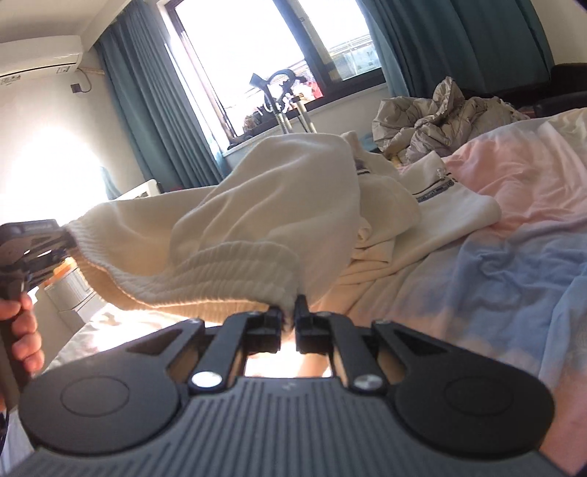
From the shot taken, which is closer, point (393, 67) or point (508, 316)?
point (508, 316)

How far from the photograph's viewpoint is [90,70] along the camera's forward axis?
4.850 ft

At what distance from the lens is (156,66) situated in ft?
4.937

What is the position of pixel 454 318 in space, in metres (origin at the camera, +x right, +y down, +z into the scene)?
(0.145, 0.071, 0.199)

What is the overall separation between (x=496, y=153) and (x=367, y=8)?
125.3 cm

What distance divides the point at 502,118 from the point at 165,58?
199.8 centimetres

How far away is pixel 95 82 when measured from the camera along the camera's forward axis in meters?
1.538

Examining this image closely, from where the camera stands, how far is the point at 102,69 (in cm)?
159.0

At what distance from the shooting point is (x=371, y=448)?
1.43 inches

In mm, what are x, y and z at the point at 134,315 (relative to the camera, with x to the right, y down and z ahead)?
(-288, 148, 444)

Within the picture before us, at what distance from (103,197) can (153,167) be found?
48.8 centimetres

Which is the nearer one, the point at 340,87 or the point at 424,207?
the point at 424,207

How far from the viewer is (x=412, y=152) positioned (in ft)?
3.193

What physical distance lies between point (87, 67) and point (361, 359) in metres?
2.571

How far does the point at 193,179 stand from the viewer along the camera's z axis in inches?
73.08

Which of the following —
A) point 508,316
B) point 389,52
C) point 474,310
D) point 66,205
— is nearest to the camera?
point 508,316

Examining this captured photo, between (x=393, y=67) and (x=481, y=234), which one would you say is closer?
(x=481, y=234)

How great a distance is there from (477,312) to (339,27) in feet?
5.907

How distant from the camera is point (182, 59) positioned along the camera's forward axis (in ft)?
5.149

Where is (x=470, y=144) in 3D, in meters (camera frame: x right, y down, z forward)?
(0.367, -0.186, 0.440)

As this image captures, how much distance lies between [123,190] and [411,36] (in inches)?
83.54

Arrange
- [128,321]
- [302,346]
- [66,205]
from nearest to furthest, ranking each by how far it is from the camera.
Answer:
[302,346]
[128,321]
[66,205]

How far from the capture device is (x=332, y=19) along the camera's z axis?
4.305ft
